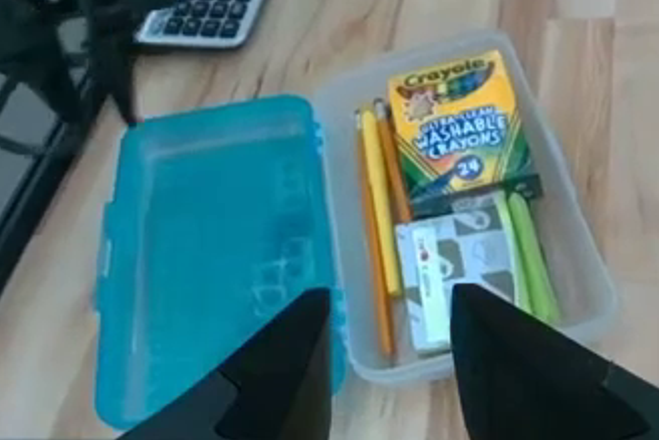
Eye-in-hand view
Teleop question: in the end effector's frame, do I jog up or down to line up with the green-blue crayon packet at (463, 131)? down
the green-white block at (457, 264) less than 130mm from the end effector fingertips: no
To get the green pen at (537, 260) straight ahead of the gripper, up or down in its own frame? down
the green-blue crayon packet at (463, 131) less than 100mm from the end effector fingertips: no
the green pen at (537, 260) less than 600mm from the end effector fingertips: yes
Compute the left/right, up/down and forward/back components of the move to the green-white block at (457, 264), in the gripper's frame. right by 59mm, down by 97mm and forward by 223mm
